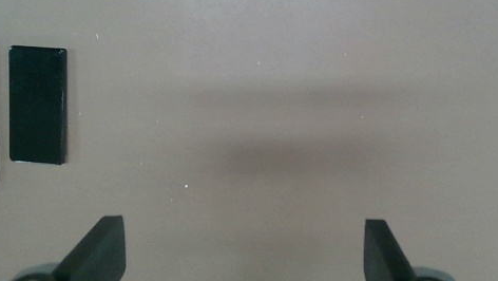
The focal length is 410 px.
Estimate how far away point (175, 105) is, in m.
0.547
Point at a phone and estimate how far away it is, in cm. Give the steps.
Location: (38, 104)
Edge pixels: (37, 47), (37, 162)
Span in the image = 162 - 47 = 115 px
True span: about 15.6 cm
Distance = focal length * true span / span in the image = 410 * 15.6 / 115 = 55.6 cm
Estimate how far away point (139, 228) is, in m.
0.572
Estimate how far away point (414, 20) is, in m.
0.533
